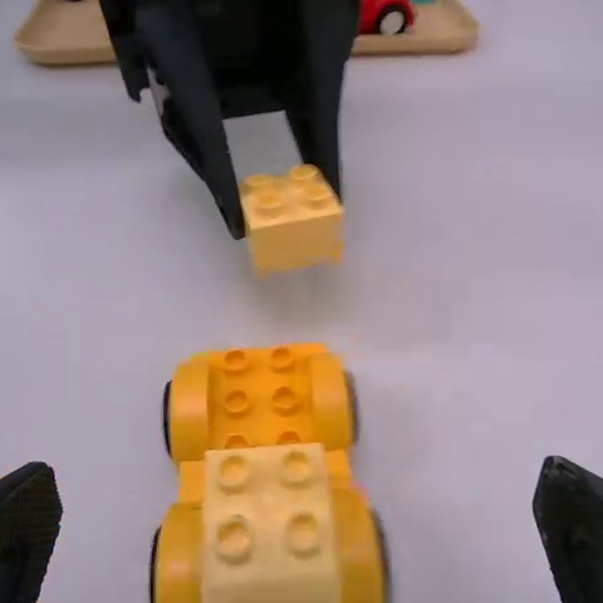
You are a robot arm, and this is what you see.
Query: After turning this image a quarter turn clockwise, is the studded yellow block at (292,210) above or below the red car?
1. below
2. above
Result: 2. above
Query: If the image is revealed gradually from the bottom up, which of the studded yellow block at (292,210) or the red car appears last?
1. the studded yellow block
2. the red car
Result: 2. the red car
Query: Which direction, left or right in the image, do you nudge the red car to move it nearer the studded yellow block at (292,210)?
1. left
2. right
Result: 1. left
Query: Which direction should the red car be pushed, toward the camera or away from the camera, so it ends up the same distance from the lens as the studded yellow block at (292,210)?
1. toward the camera
2. away from the camera
Result: 1. toward the camera
